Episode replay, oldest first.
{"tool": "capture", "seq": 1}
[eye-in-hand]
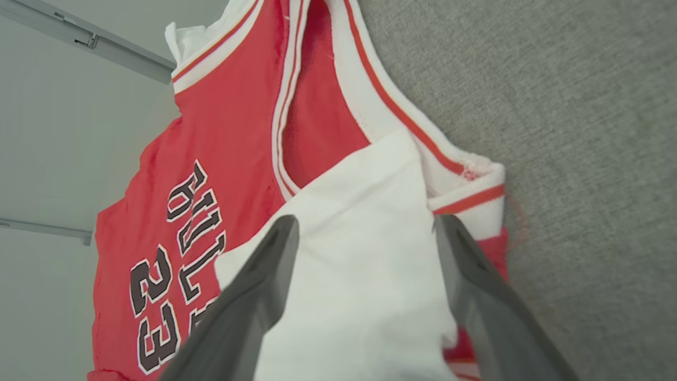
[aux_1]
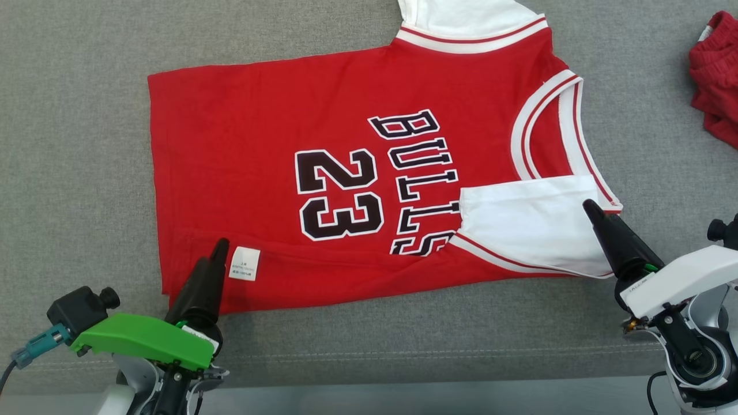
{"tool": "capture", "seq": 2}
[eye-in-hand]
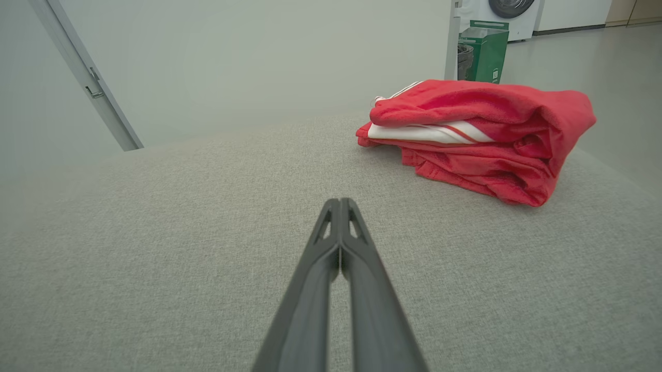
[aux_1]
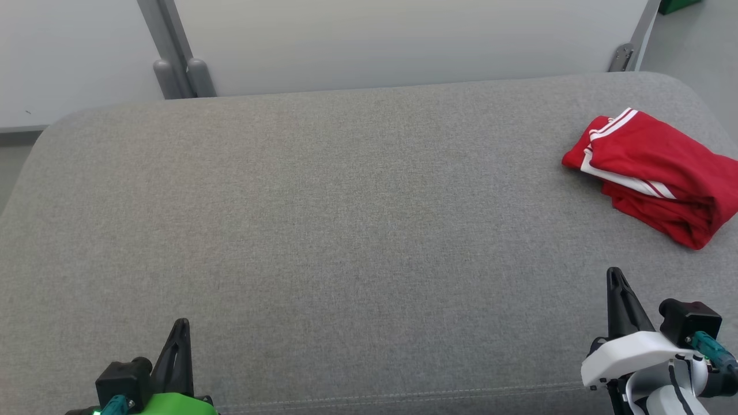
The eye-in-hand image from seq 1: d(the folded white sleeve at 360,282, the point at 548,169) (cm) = 7.2
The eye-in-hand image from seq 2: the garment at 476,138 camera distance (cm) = 22.2
